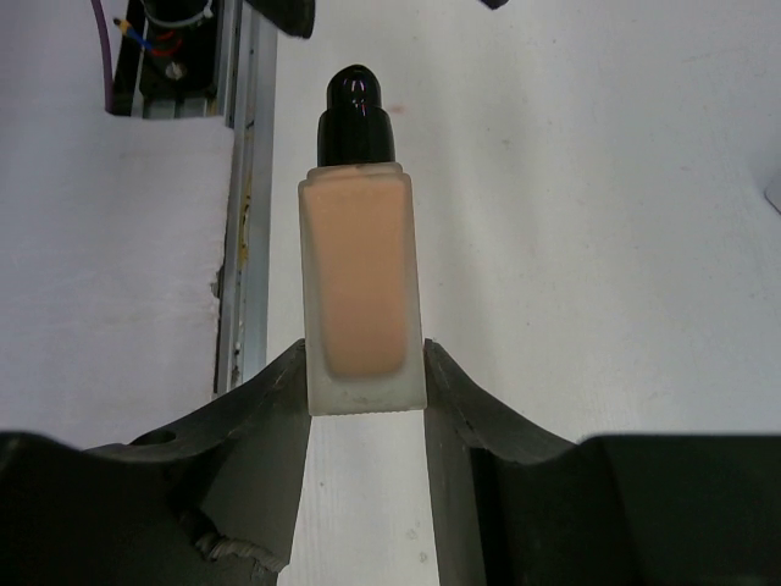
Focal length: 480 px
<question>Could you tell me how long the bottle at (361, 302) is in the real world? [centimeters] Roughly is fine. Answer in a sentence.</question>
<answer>The estimated length of the bottle at (361, 302) is 10 cm.</answer>
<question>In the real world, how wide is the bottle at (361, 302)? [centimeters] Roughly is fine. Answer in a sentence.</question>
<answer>The real width of the bottle at (361, 302) is roughly 3 cm.</answer>
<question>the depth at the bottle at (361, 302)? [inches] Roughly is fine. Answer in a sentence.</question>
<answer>The depth of the bottle at (361, 302) is 5 in.</answer>
